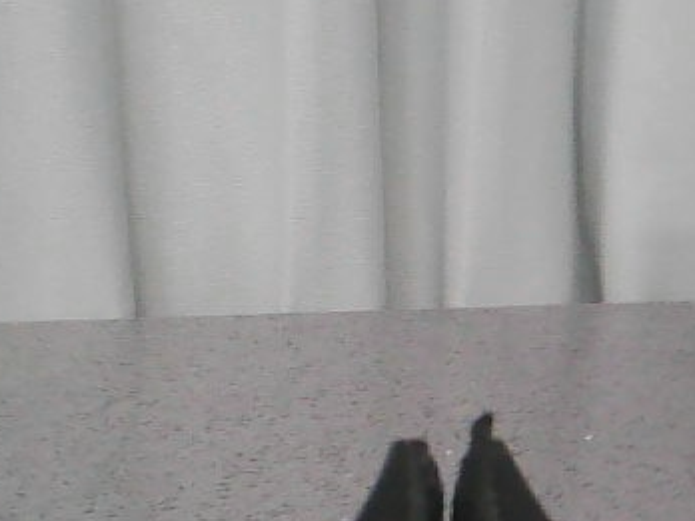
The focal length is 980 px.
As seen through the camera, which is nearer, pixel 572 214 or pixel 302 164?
pixel 302 164

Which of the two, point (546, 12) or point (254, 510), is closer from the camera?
point (254, 510)

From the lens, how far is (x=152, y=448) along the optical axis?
462 mm

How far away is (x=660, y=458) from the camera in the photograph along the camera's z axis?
0.45 metres

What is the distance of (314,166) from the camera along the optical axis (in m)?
0.60

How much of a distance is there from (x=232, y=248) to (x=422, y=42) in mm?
178

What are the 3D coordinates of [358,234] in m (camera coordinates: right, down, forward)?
(0.007, -0.016, 0.625)

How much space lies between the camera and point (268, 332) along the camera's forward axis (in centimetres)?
60.1

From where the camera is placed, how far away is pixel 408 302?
2.201ft

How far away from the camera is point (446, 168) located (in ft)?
2.08

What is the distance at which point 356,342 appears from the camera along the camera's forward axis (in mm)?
589

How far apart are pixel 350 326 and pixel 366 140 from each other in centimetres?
11.5

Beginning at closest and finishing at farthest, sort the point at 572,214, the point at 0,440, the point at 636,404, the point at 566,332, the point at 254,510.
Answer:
the point at 254,510 → the point at 0,440 → the point at 636,404 → the point at 566,332 → the point at 572,214

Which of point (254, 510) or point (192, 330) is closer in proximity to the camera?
point (254, 510)

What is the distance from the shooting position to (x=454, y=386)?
1.735ft

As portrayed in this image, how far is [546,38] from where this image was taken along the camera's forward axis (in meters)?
0.62

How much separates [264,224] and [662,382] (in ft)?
0.85

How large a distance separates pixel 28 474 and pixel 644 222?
416 millimetres

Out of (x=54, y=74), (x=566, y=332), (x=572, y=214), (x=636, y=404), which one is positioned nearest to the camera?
(x=636, y=404)

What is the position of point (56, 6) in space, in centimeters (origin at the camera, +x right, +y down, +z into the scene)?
(-15.8, -13.9, 55.9)

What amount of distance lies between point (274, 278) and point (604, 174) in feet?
0.76

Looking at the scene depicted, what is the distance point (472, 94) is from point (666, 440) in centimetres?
24.8

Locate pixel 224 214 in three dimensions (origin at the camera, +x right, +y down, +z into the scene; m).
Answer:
(-0.077, -0.029, 0.633)
